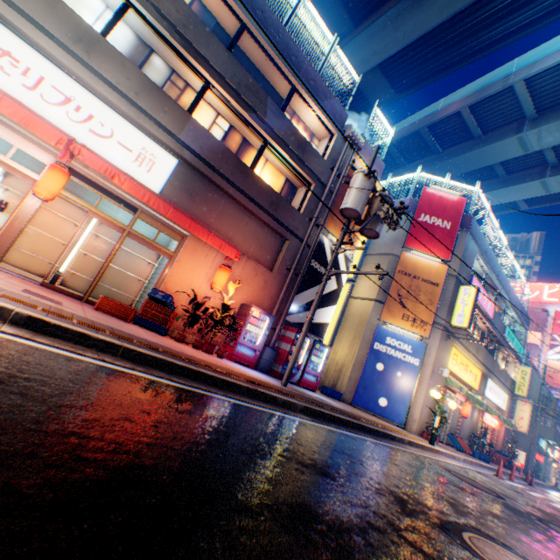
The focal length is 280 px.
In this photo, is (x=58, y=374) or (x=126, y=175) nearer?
(x=58, y=374)

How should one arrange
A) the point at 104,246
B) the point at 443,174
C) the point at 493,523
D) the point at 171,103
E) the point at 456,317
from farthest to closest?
the point at 443,174, the point at 456,317, the point at 104,246, the point at 171,103, the point at 493,523

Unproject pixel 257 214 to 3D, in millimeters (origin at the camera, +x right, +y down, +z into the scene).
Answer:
(-876, -2559, 10992)

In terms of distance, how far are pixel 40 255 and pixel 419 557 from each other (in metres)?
11.0

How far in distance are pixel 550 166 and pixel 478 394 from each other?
20.4 m

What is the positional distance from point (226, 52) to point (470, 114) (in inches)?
902

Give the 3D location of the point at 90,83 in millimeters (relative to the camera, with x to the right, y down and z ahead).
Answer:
(-5169, -5360, 7641)

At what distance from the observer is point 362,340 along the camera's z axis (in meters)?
15.2

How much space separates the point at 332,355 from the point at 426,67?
24.0 metres

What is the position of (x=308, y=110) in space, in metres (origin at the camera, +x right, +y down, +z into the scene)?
(1.31, -7.80, 12.91)

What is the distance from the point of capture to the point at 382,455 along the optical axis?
19.3 feet

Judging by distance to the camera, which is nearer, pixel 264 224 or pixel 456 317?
pixel 264 224

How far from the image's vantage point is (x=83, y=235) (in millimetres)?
9188

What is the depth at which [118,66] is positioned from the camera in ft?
26.3

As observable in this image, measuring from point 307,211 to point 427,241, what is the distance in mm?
8350

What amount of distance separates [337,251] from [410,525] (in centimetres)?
819

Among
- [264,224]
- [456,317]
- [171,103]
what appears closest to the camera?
[171,103]

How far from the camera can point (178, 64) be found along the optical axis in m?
9.67

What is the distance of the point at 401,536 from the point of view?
2.46m

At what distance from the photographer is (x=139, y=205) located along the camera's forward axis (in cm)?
859

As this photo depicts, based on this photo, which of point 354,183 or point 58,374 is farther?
point 354,183

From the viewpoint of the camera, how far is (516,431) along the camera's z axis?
102 feet

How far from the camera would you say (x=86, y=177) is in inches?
308
